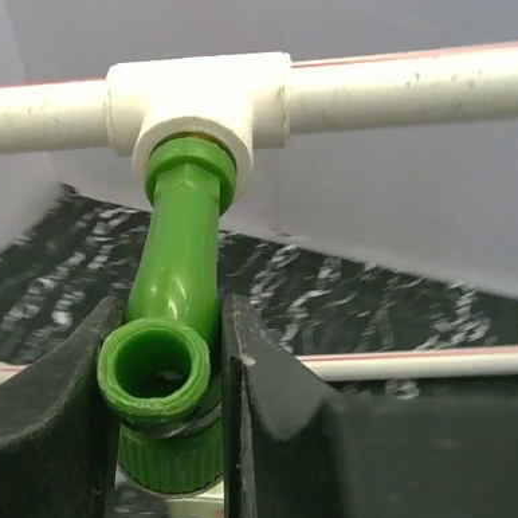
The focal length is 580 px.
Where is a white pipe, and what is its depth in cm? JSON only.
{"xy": [451, 86], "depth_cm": 19.0}
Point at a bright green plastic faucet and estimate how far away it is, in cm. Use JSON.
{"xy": [159, 376], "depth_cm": 11.9}
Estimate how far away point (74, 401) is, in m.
0.08
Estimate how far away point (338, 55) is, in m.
0.61
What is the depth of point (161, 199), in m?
0.16
